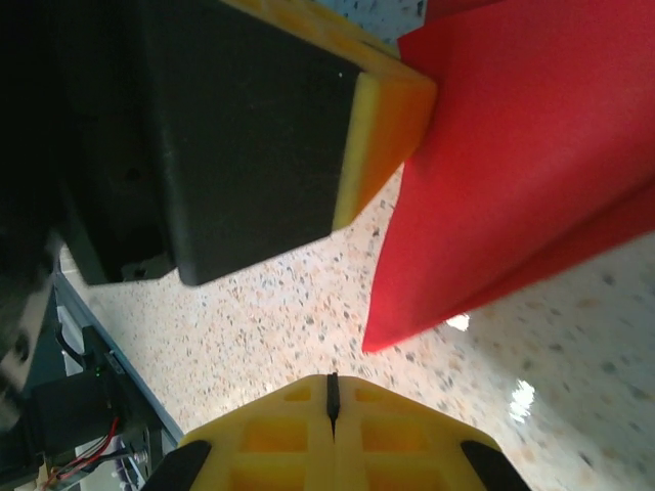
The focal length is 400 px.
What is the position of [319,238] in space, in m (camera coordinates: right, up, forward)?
(-0.002, 0.002, 0.087)

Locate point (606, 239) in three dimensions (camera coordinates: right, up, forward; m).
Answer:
(0.054, 0.002, 0.077)

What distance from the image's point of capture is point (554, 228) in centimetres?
8.2

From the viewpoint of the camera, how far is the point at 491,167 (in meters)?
0.090

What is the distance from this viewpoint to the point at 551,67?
7.8 centimetres

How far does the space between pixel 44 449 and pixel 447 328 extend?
367mm

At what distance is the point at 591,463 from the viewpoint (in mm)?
86

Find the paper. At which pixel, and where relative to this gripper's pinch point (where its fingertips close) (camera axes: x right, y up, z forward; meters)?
(512, 174), offset (0.038, 0.051, -0.006)

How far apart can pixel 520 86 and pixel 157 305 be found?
0.855 ft

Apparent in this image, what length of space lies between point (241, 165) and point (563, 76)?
64mm

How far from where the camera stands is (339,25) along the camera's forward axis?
0.085 meters

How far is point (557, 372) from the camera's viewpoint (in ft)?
0.290

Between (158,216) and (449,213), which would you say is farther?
(449,213)

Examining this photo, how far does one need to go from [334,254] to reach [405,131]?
0.058 metres

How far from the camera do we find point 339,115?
66mm

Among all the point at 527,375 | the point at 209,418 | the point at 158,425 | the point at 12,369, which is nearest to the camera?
the point at 12,369

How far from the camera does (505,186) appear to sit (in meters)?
0.088

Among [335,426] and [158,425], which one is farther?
[158,425]
